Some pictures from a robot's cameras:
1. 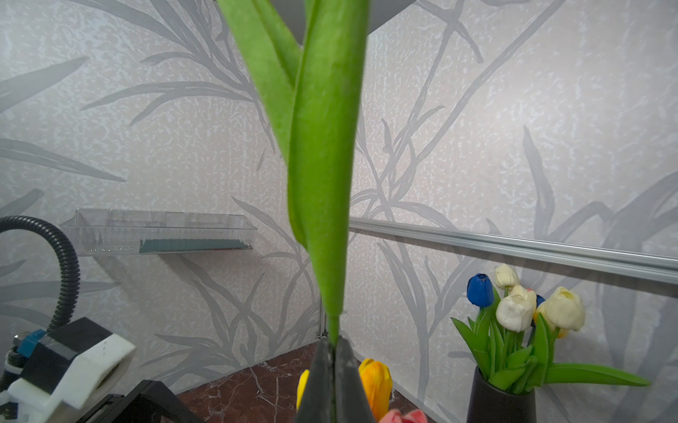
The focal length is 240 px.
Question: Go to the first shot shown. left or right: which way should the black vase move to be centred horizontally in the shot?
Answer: left

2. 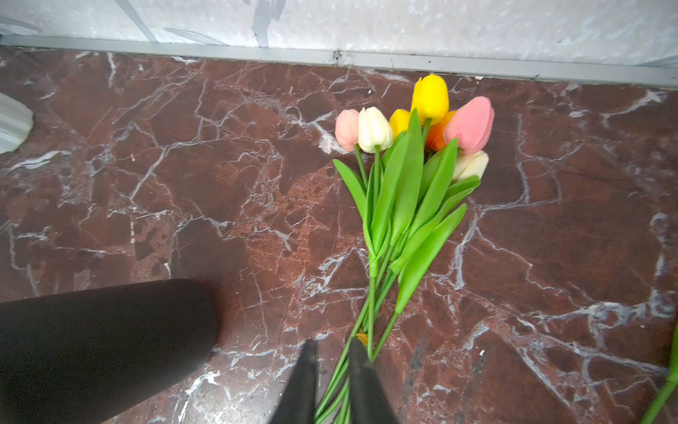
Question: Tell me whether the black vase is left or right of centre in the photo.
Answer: left

